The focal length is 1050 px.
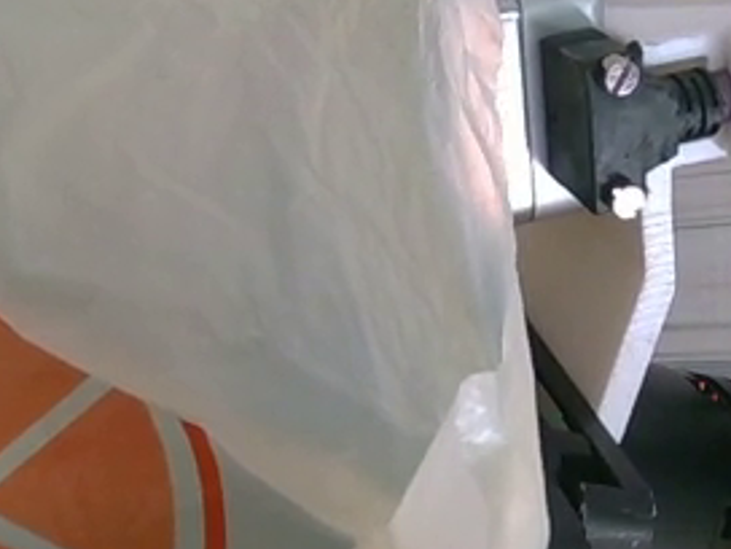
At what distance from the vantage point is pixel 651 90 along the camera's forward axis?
146 mm

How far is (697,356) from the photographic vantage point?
0.770 meters

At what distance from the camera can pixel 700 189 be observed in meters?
0.768

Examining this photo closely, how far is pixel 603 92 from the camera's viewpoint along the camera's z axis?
144 mm

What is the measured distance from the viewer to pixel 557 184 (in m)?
0.158

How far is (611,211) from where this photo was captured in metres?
0.152

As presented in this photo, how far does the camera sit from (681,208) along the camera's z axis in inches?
30.54
